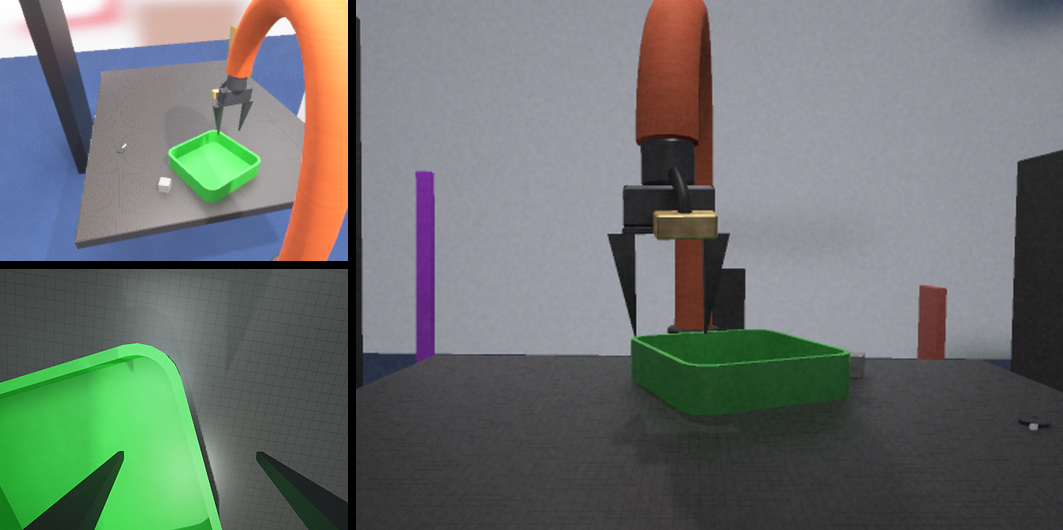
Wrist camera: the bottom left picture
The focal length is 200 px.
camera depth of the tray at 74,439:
17.6 centimetres
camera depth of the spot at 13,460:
18.0 centimetres
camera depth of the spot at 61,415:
17.1 centimetres
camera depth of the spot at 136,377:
16.4 centimetres
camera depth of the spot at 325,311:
15.6 centimetres
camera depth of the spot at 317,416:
17.2 centimetres
